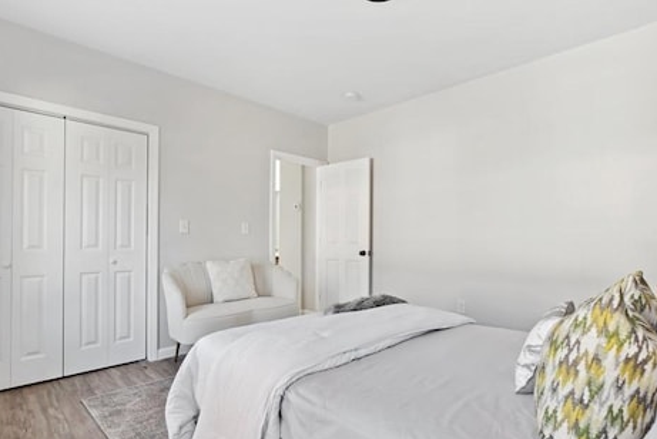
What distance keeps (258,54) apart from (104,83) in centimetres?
127

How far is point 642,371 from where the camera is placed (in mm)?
853

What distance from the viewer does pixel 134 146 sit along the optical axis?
333cm

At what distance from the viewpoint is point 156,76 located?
11.5 ft

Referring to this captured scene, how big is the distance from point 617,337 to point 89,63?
12.2 ft

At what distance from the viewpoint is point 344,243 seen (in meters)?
4.72

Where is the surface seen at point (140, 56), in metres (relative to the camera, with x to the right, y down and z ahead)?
(-1.55, -1.34, 3.26)

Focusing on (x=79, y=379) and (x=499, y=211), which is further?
(x=499, y=211)

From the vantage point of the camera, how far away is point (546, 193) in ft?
10.6

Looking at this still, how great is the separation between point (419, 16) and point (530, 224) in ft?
6.24

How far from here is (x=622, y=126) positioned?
289 centimetres

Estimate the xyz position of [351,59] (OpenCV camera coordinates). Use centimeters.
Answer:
(19, -134, 332)

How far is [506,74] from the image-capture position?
3.51 m

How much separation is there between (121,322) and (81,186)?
1.15 m

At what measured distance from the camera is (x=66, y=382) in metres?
2.79

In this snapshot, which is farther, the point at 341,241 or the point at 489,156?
the point at 341,241

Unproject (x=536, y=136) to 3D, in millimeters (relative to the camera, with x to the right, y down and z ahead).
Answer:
(1760, -698, 3324)

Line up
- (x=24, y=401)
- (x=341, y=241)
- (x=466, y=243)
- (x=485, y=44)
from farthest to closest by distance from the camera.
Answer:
(x=341, y=241) > (x=466, y=243) > (x=485, y=44) > (x=24, y=401)

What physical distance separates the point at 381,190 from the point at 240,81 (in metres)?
1.89

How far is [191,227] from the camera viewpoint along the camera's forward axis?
3.69 meters

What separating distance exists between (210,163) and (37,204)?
4.84 ft

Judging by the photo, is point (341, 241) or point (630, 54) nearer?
point (630, 54)

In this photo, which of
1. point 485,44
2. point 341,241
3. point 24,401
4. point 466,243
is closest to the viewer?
point 24,401
